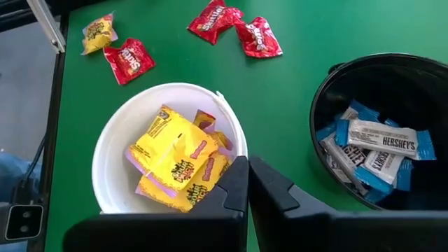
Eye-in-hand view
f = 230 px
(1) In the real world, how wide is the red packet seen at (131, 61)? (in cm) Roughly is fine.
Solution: 7 cm.
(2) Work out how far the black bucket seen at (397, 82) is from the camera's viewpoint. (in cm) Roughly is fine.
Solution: 23 cm.
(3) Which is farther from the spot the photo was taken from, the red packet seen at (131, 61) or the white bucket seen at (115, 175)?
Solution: The red packet.
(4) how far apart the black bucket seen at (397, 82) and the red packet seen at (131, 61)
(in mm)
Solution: 387 mm.
